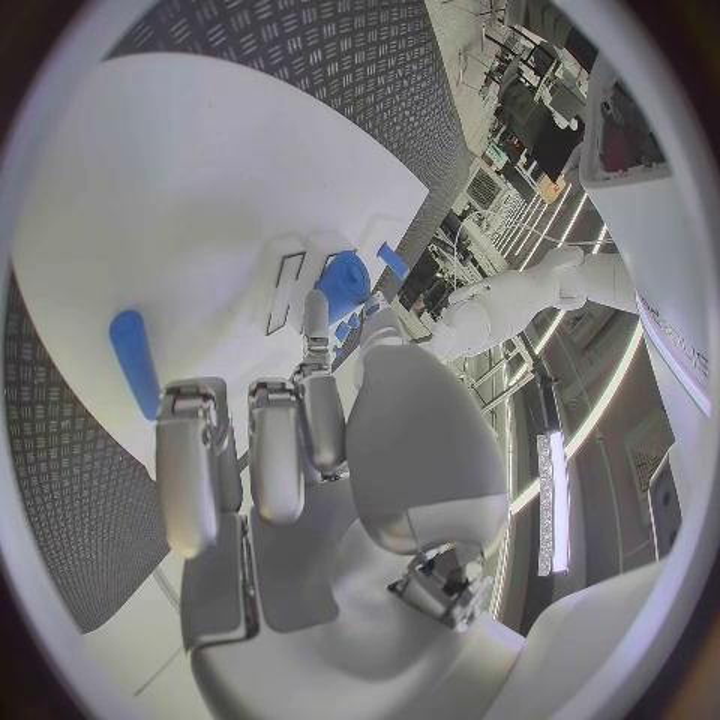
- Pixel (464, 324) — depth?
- ~31.8 centimeters.
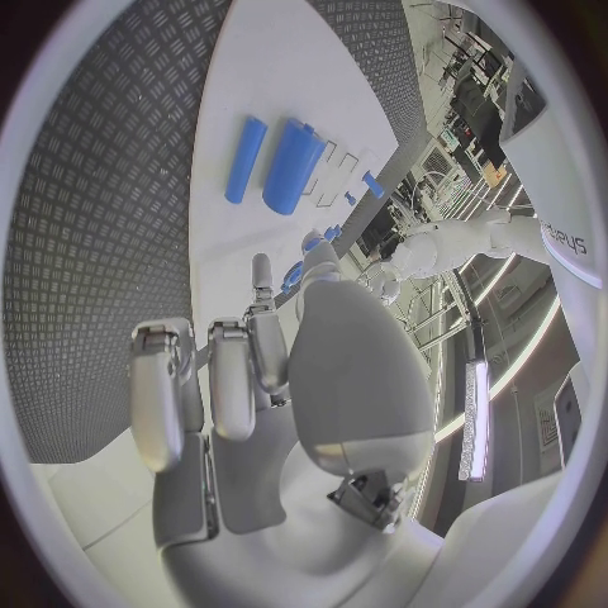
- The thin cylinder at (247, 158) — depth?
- ~9.4 centimeters.
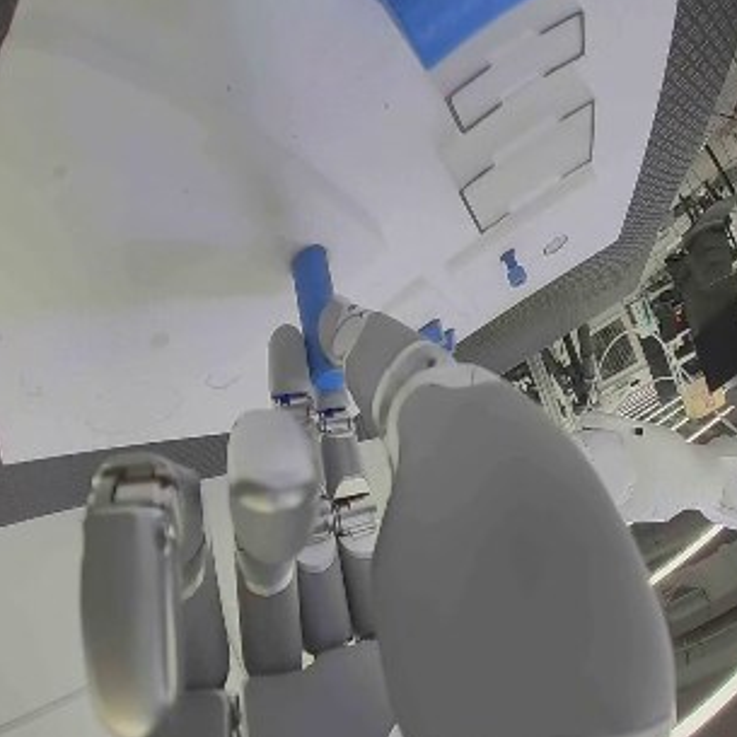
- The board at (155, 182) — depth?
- ~8.7 centimeters.
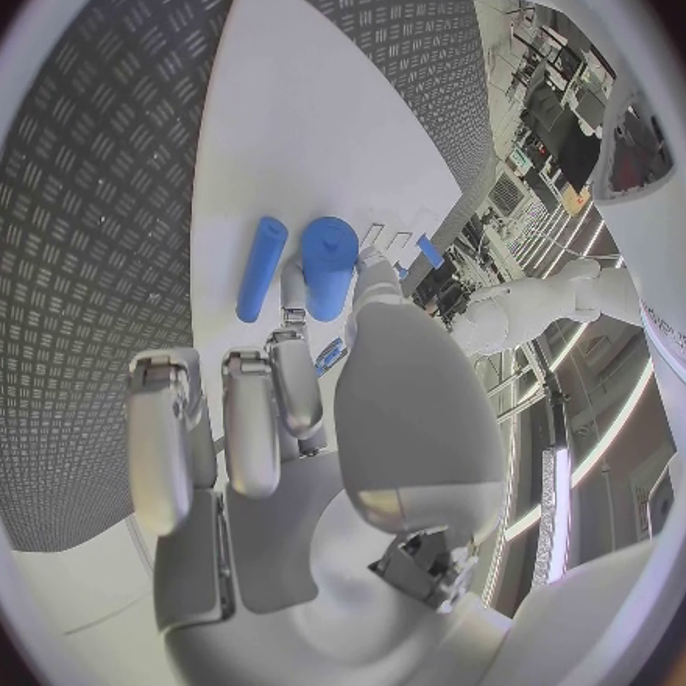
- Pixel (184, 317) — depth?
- ~9.7 centimeters.
